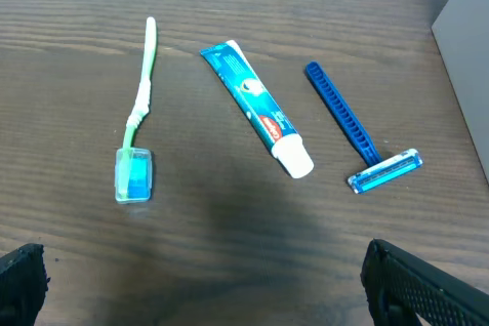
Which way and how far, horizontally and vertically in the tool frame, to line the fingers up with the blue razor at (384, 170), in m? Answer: Right by 0.122 m and down by 0.039 m.
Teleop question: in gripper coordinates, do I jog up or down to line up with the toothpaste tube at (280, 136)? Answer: Down.
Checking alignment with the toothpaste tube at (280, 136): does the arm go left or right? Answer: Right.
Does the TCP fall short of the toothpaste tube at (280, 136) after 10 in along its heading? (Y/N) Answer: N.
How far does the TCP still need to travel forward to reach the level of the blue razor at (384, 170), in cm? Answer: About 11.4 cm.
